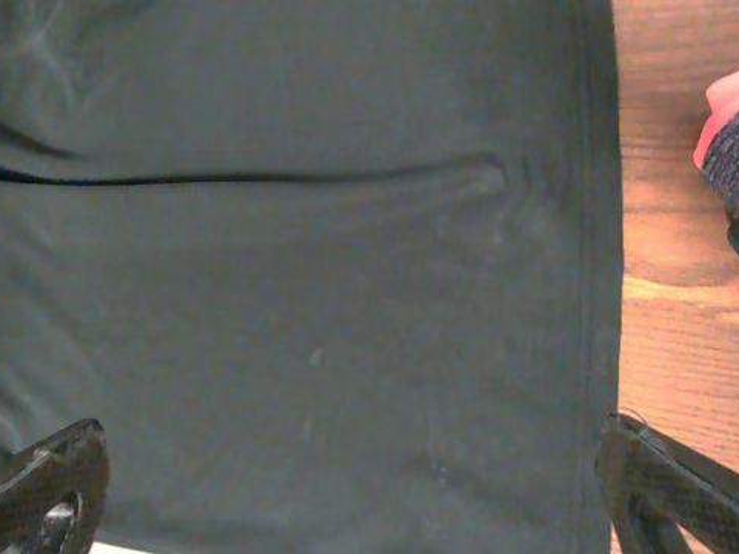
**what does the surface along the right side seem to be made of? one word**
wood

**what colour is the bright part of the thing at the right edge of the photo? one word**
pink

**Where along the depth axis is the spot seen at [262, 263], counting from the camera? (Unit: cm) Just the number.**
32.1

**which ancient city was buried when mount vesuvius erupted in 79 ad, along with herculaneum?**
pompeii

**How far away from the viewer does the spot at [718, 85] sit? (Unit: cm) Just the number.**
24.1

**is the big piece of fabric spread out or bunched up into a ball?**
spread out, with some creases

